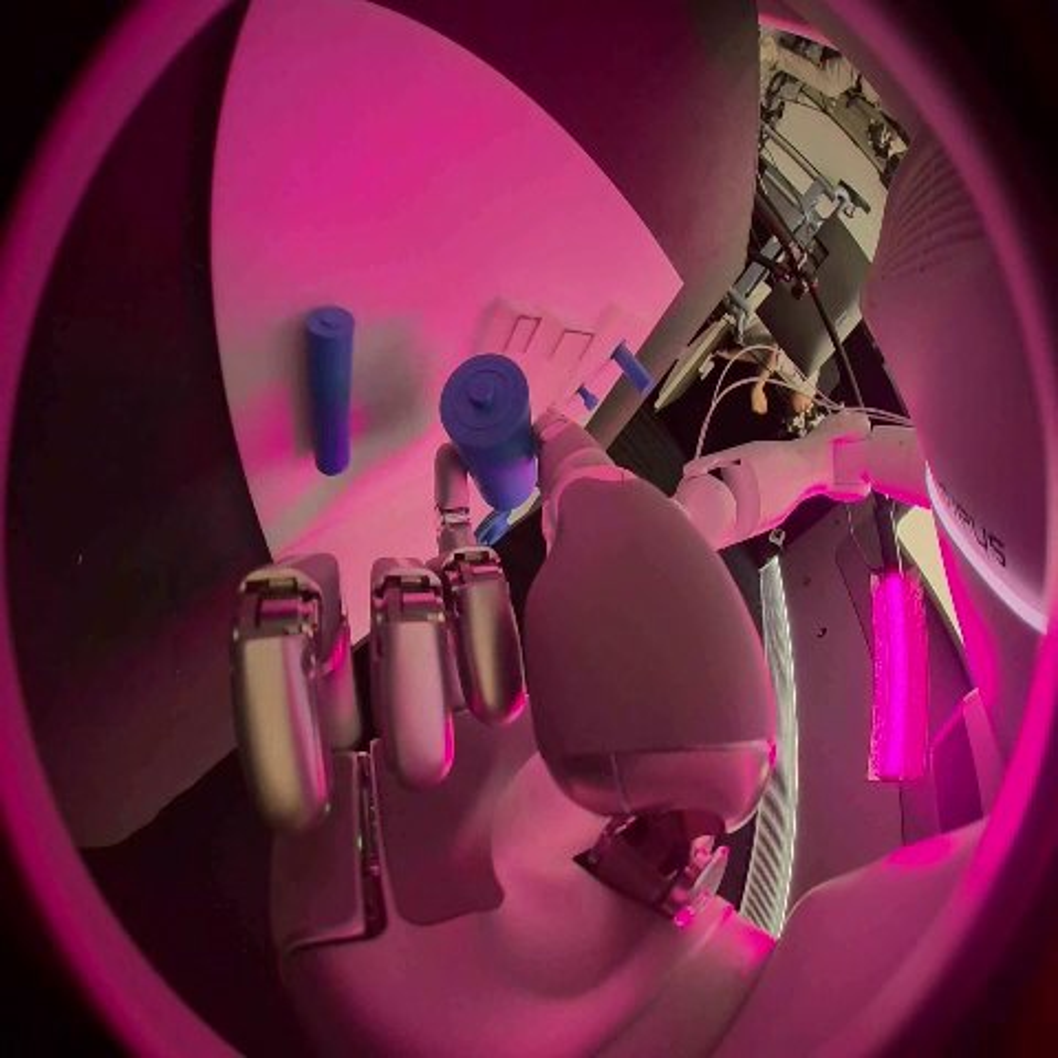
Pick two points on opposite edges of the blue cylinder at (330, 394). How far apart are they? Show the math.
True size ≈ 4.7 cm
Edges: (330, 307), (330, 474)
Size in the image = 474 − 307 = 167 px
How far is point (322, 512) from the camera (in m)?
0.128
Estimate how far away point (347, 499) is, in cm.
13.7
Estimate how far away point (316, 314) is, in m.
0.063
